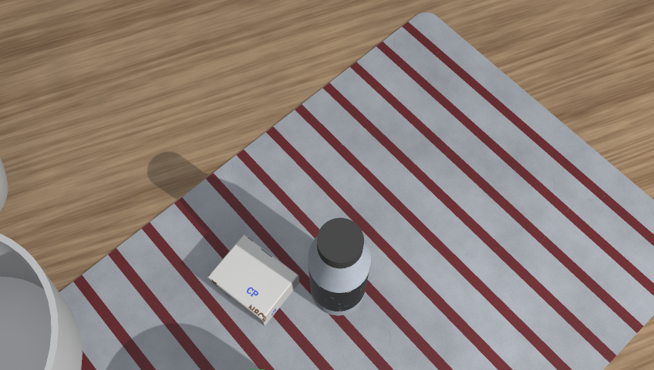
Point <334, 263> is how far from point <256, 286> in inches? Approximately 4 inches.
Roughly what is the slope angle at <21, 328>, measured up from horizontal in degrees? Approximately 0 deg.
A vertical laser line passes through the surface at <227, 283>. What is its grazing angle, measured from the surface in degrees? Approximately 90 deg.
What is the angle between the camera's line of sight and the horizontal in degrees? Approximately 67 deg.
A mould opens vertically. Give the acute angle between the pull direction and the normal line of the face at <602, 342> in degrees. Approximately 0 deg.
